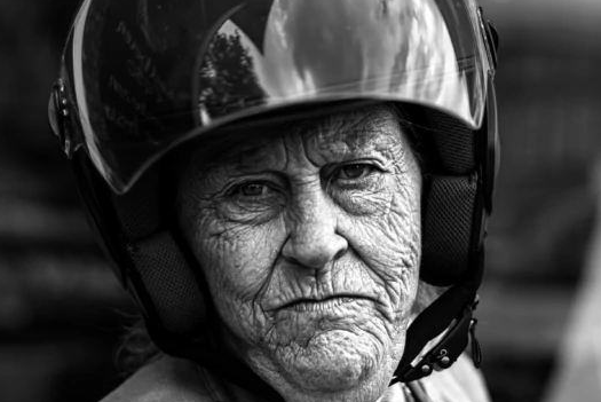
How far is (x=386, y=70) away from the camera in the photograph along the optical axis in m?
1.33

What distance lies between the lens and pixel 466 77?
145 cm

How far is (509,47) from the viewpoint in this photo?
411 cm

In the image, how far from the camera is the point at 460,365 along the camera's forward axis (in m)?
2.15

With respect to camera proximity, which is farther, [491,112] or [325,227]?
[491,112]

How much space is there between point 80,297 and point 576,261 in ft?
7.41

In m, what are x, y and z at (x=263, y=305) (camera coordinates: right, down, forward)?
(-0.05, 0.15, 1.40)

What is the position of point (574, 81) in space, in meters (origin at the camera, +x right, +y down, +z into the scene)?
(1.21, -0.53, 4.32)

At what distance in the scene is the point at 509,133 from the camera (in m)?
4.23

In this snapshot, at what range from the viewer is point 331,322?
1.36 metres

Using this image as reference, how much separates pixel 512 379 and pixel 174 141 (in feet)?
11.2

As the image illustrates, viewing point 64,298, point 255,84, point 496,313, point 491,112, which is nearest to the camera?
point 255,84

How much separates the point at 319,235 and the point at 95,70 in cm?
41

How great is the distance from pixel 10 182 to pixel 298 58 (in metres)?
2.23

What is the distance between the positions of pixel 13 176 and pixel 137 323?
159cm

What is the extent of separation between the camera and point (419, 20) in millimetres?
1398

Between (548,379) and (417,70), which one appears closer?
(417,70)

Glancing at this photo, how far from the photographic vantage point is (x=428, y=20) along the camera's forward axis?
1.41 metres

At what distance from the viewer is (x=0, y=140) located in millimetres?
3267

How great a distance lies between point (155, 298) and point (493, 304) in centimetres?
298

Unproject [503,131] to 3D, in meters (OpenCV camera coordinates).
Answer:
(0.87, -0.30, 4.19)

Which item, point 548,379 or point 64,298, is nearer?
point 64,298

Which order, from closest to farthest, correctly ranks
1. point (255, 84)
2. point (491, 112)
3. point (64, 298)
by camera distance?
point (255, 84) < point (491, 112) < point (64, 298)
